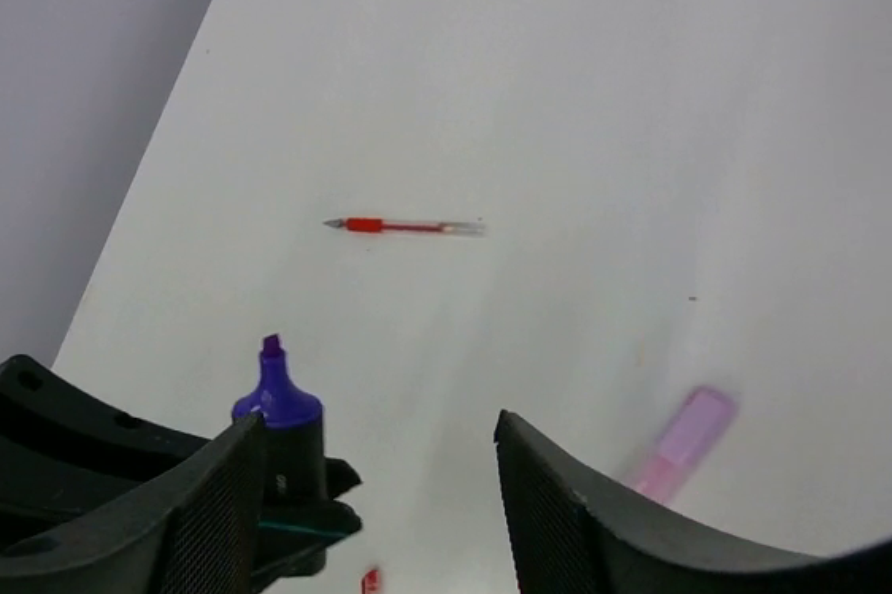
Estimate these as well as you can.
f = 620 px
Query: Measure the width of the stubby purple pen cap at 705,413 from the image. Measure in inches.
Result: 1.0 in.
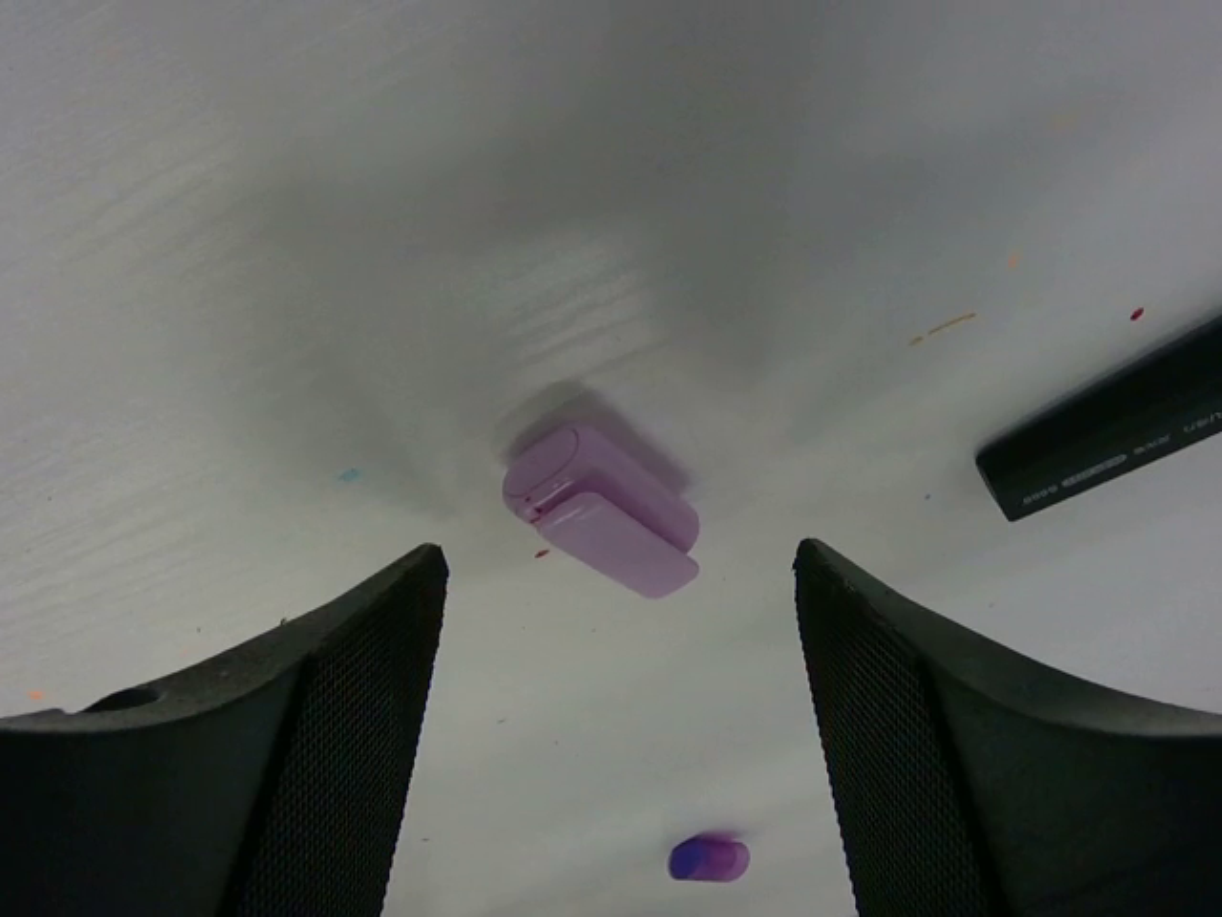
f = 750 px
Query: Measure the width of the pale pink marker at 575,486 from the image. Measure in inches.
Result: 0.9 in.
